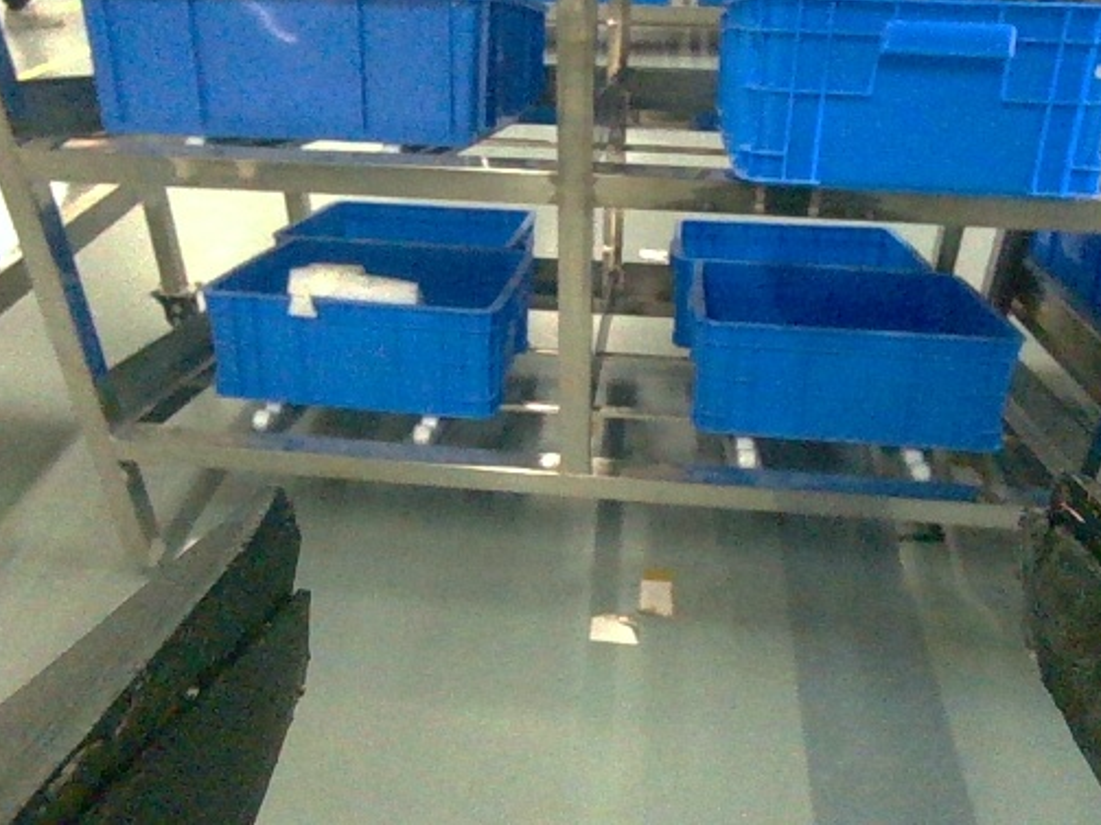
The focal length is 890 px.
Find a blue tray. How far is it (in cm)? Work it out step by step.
Location: (808, 353)
Edge pixels: (695, 344), (1011, 367)
Size in pixels = sqrt((1011 - 695)^2 + (367 - 344)^2) = 317 px
Actual size ≈ 42.2 cm
Distance = focal length * actual size / size in pixels = 890 * 42.2 / 317 = 118.5 cm
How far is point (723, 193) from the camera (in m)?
0.903
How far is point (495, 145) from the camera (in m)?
1.069
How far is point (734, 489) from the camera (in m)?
1.150
